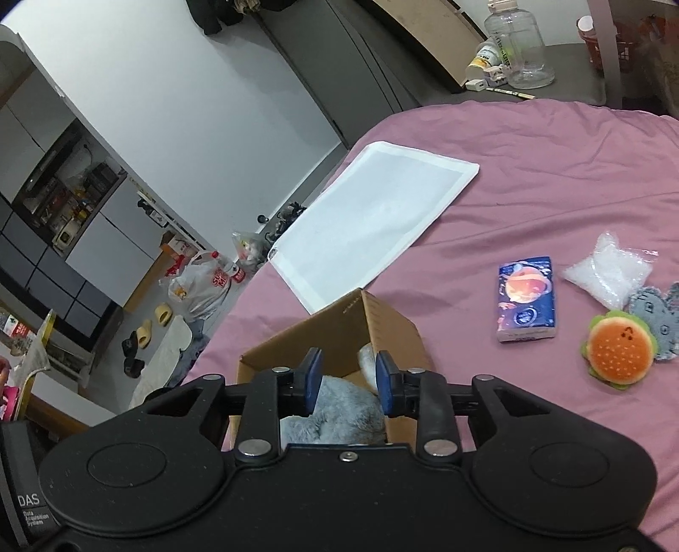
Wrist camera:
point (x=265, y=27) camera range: 113 cm.
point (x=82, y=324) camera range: 214 cm.
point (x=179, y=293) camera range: 126 cm.
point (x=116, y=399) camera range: 149 cm.
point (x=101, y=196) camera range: 185 cm.
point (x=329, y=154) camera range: 161 cm.
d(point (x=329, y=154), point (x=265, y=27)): 78 cm.
